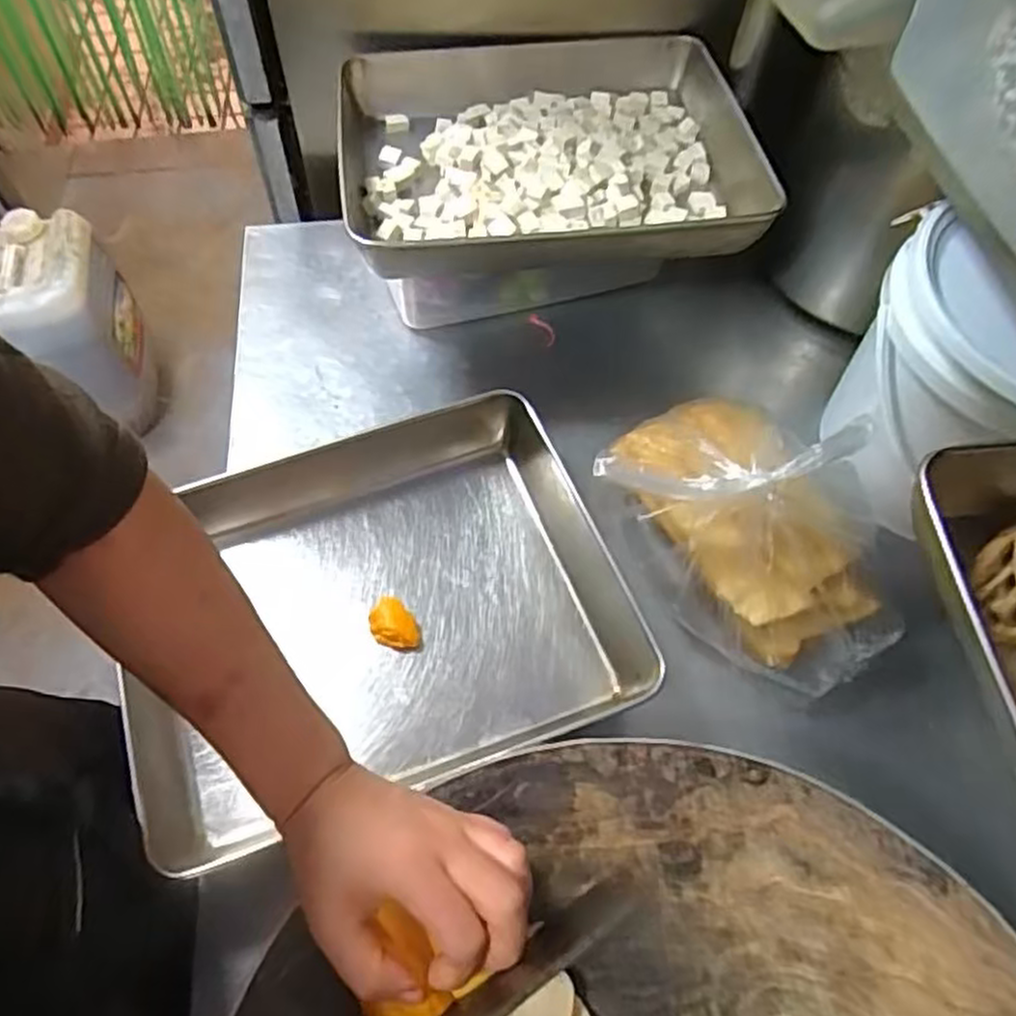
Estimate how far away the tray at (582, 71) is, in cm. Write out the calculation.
Edges: (338, 190), (766, 157)
Physical size ≈ 38.5 cm
Apparent size = √((766 − 338)² + (190 − 157)²) = 429 px
Focal length ≈ 760 px
Depth = focal length × physical size ÷ apparent size = 760 × 38.5 ÷ 429 = 68.2 cm
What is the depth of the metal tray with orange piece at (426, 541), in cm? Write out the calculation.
Edges: (122, 713), (599, 530)
Physical size ≈ 39.1 cm
Apparent size = √((599 − 122)² + (713 − 530)²) = 511 px
Depth = focal length × physical size ÷ apparent size = 760 × 39.1 ÷ 511 = 58.2 cm
